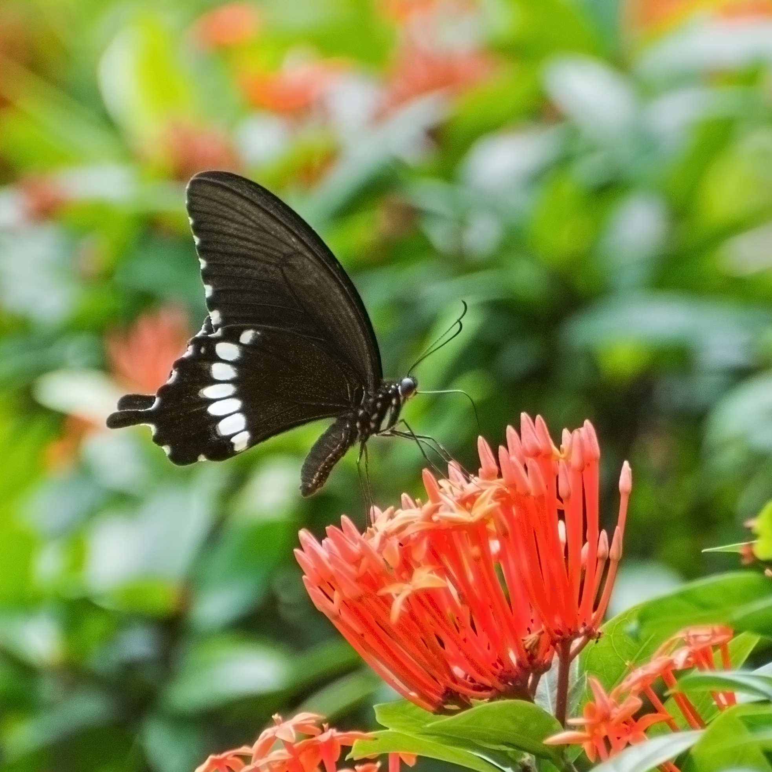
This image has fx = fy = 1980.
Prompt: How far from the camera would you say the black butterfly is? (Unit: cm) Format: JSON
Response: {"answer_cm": 34.1}

